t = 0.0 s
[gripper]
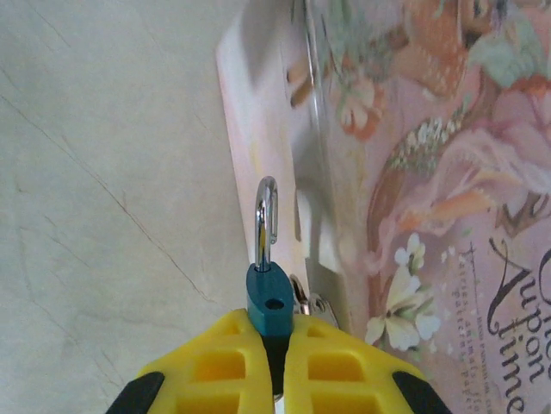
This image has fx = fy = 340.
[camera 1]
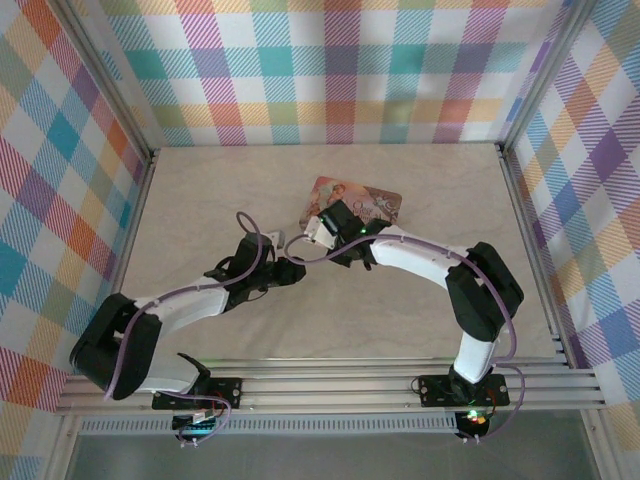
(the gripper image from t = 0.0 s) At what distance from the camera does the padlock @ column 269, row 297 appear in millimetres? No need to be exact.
Looks like 81 mm.

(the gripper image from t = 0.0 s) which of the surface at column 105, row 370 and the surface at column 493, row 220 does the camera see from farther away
Looks like the surface at column 105, row 370.

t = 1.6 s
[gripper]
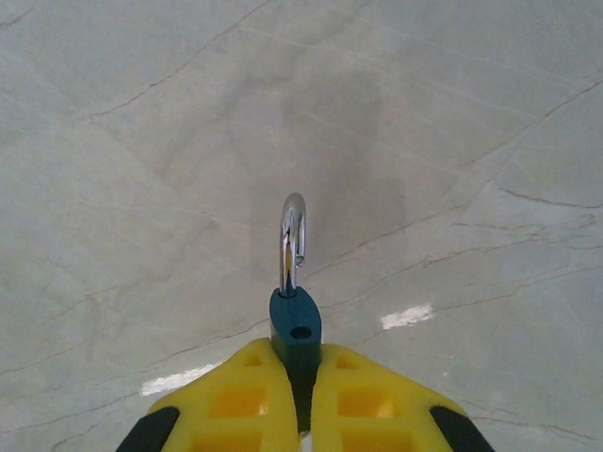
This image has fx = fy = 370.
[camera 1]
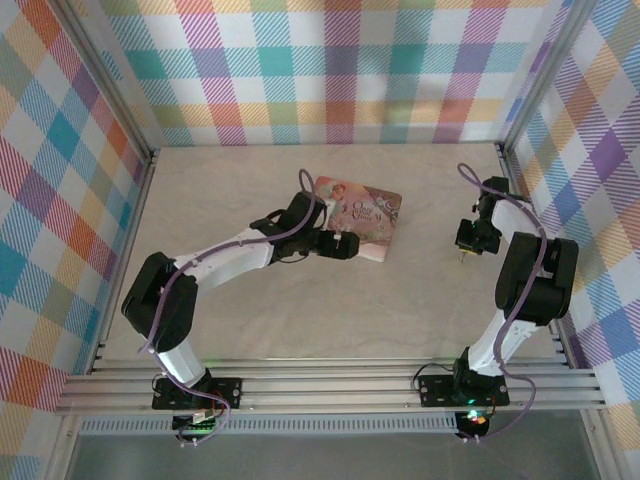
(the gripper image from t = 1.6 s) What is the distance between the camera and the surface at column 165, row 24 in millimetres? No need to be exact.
That's 105 mm.

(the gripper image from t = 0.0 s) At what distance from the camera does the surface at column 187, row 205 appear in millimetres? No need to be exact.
That's 161 mm.

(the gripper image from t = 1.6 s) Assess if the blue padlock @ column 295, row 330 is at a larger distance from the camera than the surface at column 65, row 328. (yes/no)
No

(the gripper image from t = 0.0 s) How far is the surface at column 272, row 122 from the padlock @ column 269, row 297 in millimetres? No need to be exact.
Close to 59 mm.

